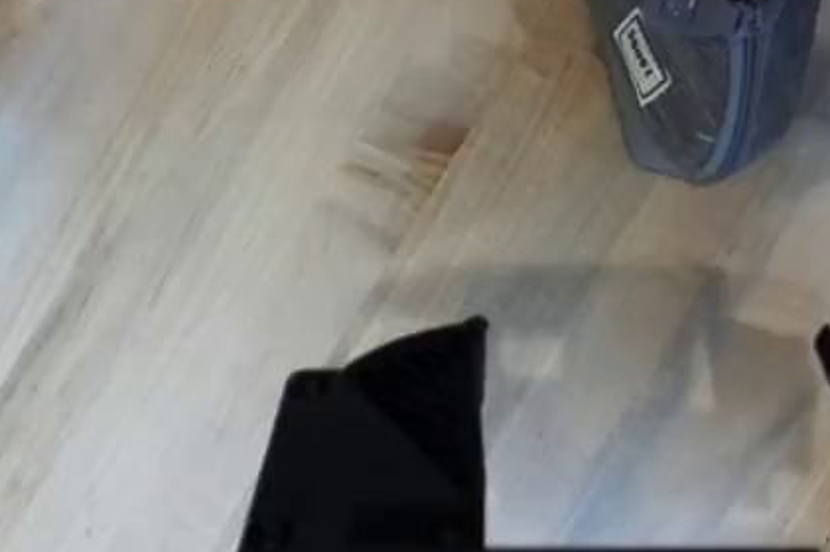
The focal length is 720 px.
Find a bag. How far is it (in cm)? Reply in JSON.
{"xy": [706, 38], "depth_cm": 26.9}
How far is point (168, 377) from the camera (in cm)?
36.1
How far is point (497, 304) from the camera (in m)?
0.353
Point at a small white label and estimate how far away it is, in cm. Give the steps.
Position in the image: (649, 77)
Edge pixels: (623, 20), (657, 98)
Apparent size = √((657 - 623)² + (98 - 20)²) = 85 px
Real size ≈ 3.8 cm
Distance = focal length × real size / apparent size = 720 × 3.8 / 85 = 32.2 cm
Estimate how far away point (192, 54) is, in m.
0.369
